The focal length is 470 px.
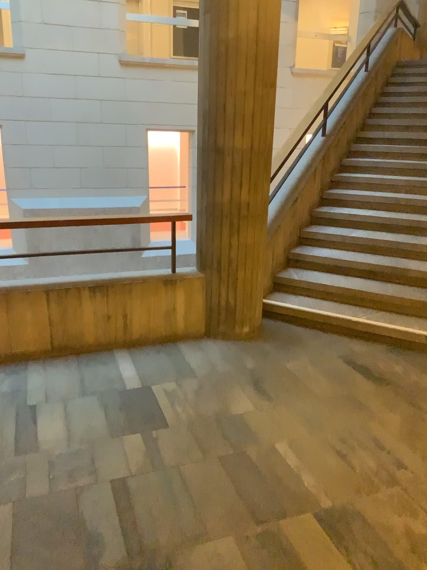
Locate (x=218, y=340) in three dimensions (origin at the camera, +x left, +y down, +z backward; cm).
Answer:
(-4, 47, -359)

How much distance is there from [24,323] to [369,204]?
3.44m

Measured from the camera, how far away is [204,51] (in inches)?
119

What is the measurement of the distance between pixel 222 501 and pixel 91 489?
1.87 ft

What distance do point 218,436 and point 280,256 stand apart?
230 centimetres

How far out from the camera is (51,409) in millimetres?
2627

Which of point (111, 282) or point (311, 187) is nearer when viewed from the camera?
point (111, 282)

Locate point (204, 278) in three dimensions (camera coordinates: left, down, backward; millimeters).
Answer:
(59, -3, -3506)

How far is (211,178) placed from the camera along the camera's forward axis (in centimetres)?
327

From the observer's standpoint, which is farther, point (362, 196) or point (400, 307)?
point (362, 196)

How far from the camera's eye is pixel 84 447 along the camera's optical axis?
2.32 m

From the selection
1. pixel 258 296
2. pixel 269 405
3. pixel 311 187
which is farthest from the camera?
pixel 311 187

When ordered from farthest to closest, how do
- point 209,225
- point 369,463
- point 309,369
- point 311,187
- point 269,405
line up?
point 311,187, point 209,225, point 309,369, point 269,405, point 369,463

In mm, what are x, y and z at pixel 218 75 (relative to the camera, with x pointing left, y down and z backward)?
(-35, -1319, -3078)

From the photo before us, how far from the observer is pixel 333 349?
347 cm

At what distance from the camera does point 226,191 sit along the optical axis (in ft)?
10.8

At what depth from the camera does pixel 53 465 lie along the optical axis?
86.3 inches

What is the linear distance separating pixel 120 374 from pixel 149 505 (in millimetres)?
1177

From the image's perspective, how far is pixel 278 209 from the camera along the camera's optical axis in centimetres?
437

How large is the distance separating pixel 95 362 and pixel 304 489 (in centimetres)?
166

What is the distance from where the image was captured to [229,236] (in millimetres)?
3406

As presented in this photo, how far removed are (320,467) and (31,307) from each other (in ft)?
6.83
